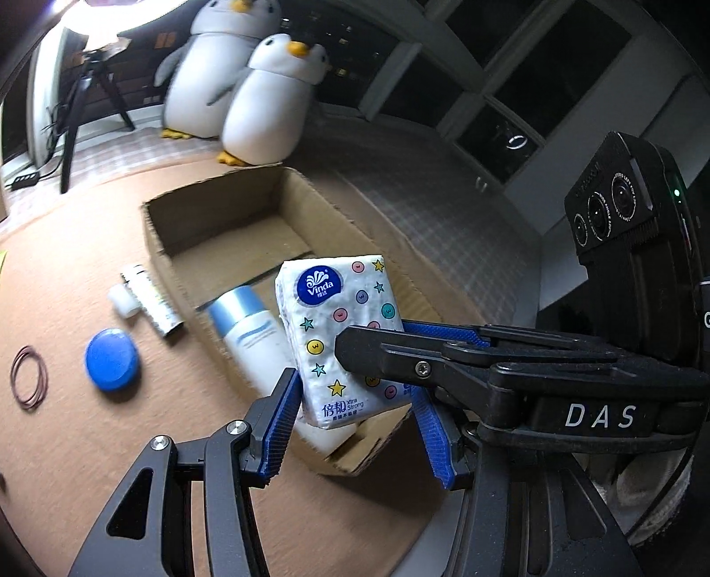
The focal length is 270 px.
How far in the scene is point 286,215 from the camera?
306 mm

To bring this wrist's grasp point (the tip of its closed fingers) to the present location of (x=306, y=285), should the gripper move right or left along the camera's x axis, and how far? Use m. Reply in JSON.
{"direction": "left", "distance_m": 0.021}

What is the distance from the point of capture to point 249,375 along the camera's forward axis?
18.4cm

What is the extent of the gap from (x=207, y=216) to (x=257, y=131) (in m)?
0.15

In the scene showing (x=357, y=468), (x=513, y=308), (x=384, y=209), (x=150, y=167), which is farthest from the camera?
(x=513, y=308)

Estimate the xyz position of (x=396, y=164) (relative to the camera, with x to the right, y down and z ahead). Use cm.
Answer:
(10.2, -35.2, 62.8)

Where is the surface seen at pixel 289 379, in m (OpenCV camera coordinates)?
(-0.028, 0.032, 0.108)

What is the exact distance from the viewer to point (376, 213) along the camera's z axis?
0.43 m

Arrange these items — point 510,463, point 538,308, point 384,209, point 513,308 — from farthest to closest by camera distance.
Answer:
point 538,308
point 513,308
point 384,209
point 510,463

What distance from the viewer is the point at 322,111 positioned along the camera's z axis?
1.120 feet

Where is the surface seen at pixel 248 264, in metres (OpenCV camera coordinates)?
(-0.108, -0.038, 0.257)

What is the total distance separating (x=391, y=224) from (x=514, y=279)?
0.39m

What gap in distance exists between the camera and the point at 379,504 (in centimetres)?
19.0

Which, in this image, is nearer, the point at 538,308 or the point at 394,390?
the point at 394,390

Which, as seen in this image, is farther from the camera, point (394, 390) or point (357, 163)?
point (357, 163)

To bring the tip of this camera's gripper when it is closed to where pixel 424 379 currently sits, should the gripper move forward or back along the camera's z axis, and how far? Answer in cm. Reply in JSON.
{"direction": "back", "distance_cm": 4.7}

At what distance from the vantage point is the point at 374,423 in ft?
0.67

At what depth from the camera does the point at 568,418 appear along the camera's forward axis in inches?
1.72

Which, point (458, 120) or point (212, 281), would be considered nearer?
point (212, 281)

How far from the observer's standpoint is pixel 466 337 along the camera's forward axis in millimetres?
126

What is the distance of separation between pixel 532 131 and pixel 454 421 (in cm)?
157.3

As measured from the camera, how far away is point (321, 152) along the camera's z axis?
480mm

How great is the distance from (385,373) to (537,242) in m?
1.26

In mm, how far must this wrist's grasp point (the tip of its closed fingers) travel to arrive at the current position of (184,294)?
120

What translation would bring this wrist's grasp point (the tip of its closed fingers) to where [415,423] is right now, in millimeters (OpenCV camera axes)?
(59, 87, 122)

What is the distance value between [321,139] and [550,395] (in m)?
0.61

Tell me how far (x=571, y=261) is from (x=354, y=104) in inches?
34.29
